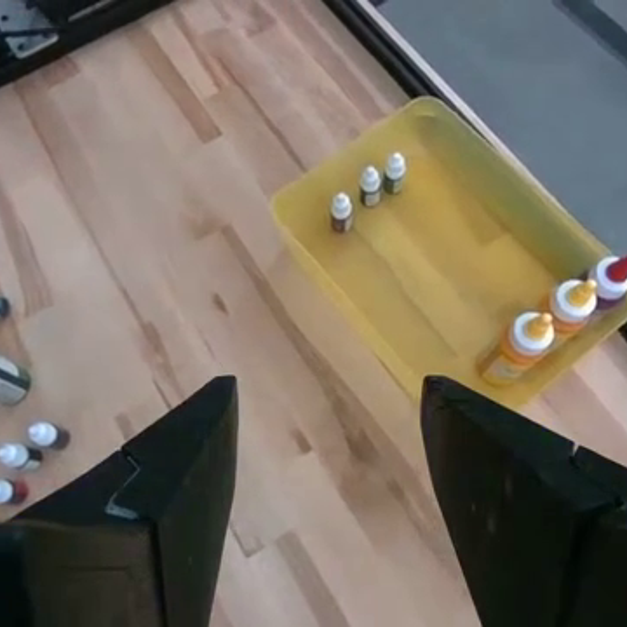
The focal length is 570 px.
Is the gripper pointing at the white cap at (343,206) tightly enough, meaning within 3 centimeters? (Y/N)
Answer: N
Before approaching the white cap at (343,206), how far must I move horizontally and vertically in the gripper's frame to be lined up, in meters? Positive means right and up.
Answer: (0.038, -0.035)
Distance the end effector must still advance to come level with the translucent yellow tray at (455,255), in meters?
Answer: 0.405
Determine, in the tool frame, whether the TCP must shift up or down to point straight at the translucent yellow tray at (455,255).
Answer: down
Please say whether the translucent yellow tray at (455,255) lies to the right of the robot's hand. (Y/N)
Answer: Y
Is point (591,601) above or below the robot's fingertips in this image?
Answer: below
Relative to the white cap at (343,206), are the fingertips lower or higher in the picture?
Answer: lower
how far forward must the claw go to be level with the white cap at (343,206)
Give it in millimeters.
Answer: 403
